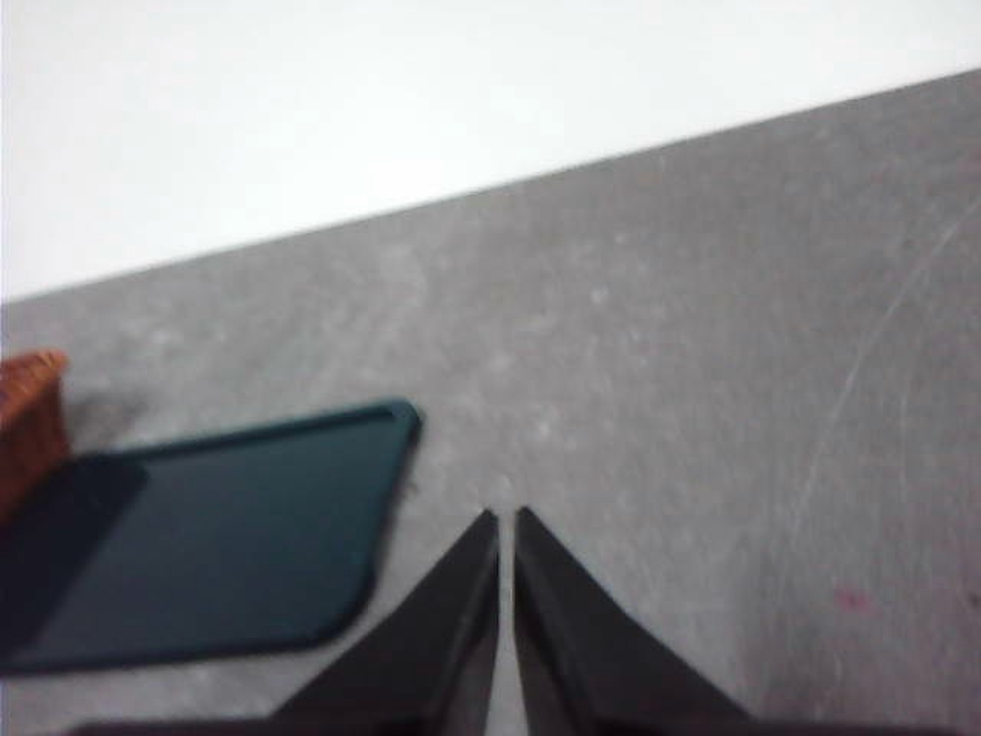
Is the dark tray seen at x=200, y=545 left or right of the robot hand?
Left, I think.
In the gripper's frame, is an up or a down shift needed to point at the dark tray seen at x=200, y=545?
Shift down.
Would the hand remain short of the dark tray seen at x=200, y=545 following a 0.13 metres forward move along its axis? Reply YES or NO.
YES
